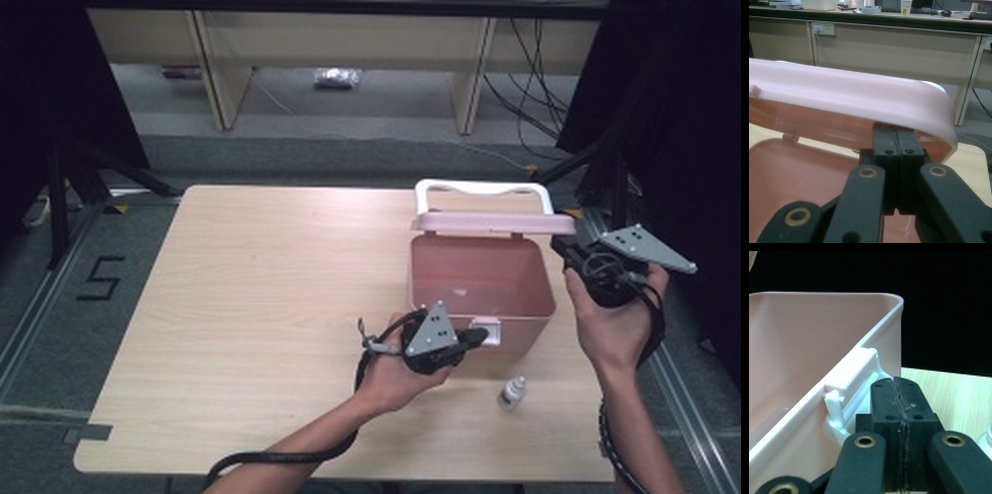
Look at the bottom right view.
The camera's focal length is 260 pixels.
**Question:** If you measured straight from the point at [773, 344] to the latch @ [852, 384] with a ruler, what would you get?
**Answer:** About 202 mm

**Question:** Estimate the distance between the camera and the latch @ [852, 384].
**Answer:** About 86 mm

**Question:** Which one is deeper in the image, the point at [919, 397] or the point at [773, 344]?
**Answer:** The point at [773, 344]

**Question:** Give me the direct distance from the point at [794, 269] to the point at [851, 394].
**Answer:** About 851 mm

**Question:** Work out which of the point at [920, 440] and the point at [866, 340] is closer to the camera.
**Answer:** The point at [920, 440]

**Question:** Give me the depth of the point at [794, 269].
**Answer:** About 834 mm

**Question:** Calculate the distance from the point at [874, 364] to the point at [866, 340].
**Answer:** About 16 mm

